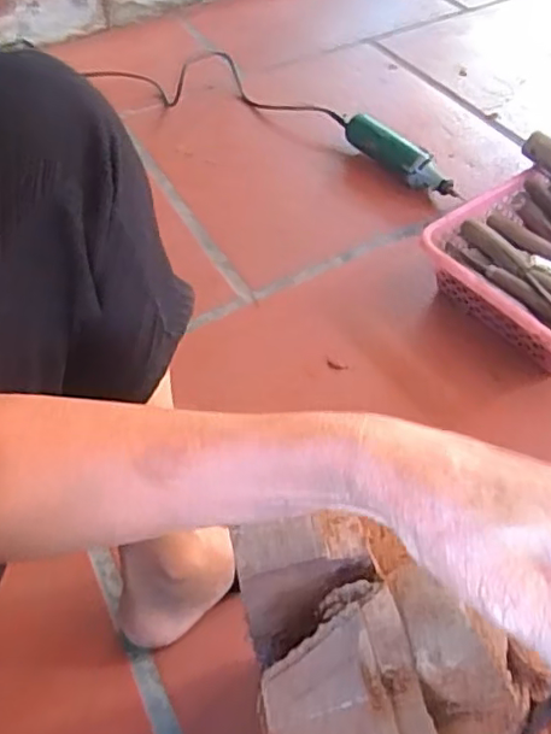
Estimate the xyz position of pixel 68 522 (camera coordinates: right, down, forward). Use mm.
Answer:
(-89, 65, 318)

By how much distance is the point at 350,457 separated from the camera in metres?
0.27

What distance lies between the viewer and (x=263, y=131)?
1.09m

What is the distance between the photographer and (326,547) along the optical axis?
1.121 feet

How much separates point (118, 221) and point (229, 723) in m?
0.41

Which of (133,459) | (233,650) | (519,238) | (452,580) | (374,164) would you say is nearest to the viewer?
(452,580)

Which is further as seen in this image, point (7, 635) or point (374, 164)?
point (374, 164)

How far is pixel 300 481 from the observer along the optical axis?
0.929ft

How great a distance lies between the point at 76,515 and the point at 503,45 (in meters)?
1.25

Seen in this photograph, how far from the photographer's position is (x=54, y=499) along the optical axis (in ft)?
1.04

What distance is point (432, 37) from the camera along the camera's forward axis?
49.64 inches

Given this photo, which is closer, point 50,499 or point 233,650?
point 50,499

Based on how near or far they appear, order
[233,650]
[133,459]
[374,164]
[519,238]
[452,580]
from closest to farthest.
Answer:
1. [452,580]
2. [133,459]
3. [233,650]
4. [519,238]
5. [374,164]

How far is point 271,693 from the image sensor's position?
0.31 m

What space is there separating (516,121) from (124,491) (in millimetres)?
984

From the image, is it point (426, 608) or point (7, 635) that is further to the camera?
point (7, 635)

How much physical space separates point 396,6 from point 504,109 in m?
0.43

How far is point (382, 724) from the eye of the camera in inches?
11.53

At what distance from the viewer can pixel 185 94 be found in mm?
1165

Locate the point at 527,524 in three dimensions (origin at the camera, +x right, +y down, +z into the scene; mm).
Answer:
(87, 53, 238)

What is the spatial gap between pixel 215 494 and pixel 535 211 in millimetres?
662

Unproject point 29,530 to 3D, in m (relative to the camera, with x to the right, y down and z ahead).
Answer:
(-0.107, 0.070, 0.322)

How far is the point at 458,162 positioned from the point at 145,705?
81.8 cm
